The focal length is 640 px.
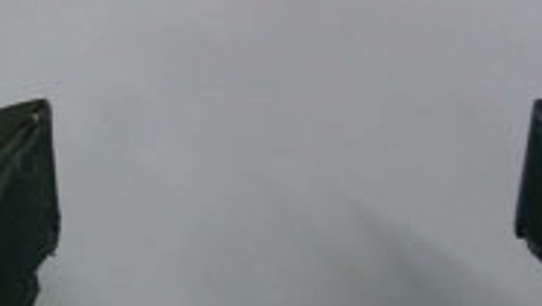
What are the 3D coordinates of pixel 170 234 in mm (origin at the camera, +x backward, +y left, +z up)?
(-133, 21, -17)

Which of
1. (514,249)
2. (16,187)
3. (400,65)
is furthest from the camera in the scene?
(400,65)

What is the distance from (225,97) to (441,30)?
56mm

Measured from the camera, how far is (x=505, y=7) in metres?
0.161

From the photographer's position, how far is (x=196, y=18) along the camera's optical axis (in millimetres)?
160

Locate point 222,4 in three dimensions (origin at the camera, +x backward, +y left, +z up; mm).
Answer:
(-162, 13, 39)

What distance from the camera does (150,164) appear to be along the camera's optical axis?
0.461 feet

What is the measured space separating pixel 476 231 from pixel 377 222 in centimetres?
2.0

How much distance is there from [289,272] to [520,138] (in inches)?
2.37

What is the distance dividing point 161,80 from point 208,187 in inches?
1.21

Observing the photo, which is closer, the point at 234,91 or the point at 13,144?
the point at 13,144

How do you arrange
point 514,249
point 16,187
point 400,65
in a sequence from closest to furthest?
point 16,187 < point 514,249 < point 400,65

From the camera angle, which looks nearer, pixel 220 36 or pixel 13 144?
pixel 13 144

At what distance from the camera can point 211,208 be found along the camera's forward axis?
0.136 metres

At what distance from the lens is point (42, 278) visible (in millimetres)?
129

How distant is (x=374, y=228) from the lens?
0.134 m

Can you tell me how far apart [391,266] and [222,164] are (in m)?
0.041

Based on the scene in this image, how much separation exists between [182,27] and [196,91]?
0.79 inches

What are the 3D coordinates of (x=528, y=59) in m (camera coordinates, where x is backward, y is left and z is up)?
(-0.154, -0.062, 0.023)

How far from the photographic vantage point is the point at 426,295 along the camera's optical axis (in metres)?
0.128

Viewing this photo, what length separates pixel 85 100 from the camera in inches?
5.83

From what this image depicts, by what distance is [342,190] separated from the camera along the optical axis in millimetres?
138
